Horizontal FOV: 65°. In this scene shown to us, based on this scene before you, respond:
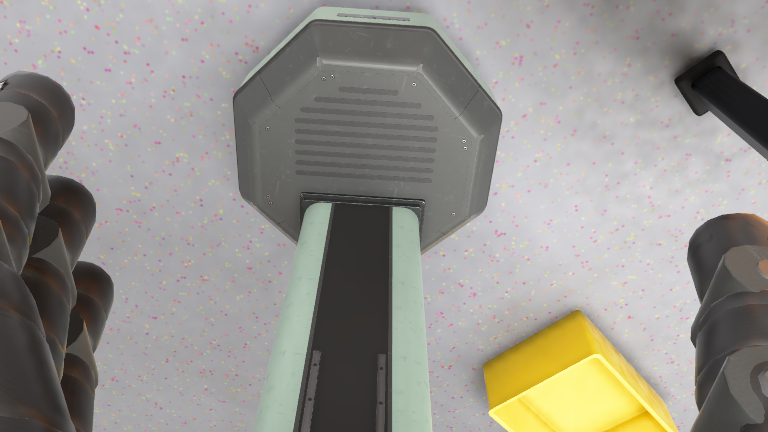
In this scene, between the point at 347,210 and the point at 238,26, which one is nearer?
the point at 347,210

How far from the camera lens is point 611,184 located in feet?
4.847

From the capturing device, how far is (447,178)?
118.5cm

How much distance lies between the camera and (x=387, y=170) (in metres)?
1.177

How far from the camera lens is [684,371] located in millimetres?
1812

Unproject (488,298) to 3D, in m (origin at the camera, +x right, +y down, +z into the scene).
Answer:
(0.291, 0.229, 1.673)

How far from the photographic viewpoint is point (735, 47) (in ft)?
4.253

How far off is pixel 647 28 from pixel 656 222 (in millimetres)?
506

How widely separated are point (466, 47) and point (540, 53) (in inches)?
6.38

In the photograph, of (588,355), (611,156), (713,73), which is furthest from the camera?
(588,355)

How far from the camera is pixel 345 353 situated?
0.847 metres

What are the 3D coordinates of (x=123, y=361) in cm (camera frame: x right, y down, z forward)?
(-78.9, 44.1, 182.2)

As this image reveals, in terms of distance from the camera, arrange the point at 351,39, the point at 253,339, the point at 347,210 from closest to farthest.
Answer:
the point at 351,39, the point at 347,210, the point at 253,339

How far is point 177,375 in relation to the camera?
1.850 m

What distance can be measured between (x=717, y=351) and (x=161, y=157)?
148.8 cm

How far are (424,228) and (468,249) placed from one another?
1.217 feet

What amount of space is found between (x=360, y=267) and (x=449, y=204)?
283 millimetres

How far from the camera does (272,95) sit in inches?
43.94

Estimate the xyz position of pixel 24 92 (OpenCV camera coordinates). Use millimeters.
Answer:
(-66, -23, 110)

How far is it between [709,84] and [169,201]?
1.275m

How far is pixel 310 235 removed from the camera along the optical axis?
3.598 feet

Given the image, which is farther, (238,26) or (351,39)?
(238,26)
